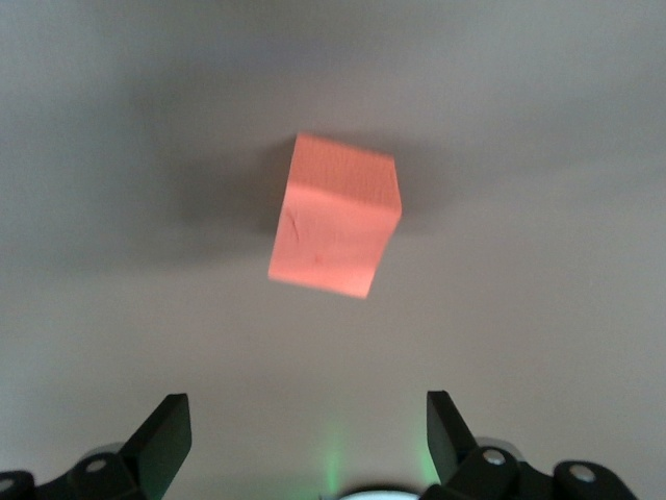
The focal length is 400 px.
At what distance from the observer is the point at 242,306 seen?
334 millimetres

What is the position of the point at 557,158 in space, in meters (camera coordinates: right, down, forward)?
(0.133, -0.056, 0.240)

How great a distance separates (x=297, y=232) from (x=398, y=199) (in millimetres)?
56

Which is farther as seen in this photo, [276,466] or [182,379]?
[276,466]

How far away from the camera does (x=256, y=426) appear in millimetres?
467

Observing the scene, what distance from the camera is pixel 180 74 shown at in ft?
0.707

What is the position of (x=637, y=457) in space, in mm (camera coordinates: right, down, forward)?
(370, 253, 490)

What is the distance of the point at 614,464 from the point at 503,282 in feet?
1.269

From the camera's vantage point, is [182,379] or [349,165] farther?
[182,379]

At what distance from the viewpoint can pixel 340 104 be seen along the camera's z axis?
22.4 centimetres

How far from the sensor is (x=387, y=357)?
0.373 meters

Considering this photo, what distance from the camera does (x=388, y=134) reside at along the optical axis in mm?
235

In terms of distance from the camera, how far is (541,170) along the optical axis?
0.246m

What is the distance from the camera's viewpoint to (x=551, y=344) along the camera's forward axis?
0.354 metres

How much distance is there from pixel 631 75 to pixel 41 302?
0.446 meters

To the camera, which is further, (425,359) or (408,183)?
(425,359)

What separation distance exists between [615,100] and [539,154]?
0.147 feet

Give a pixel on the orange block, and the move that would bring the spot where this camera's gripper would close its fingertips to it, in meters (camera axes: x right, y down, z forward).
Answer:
(335, 216), offset (0.011, -0.078, 0.040)
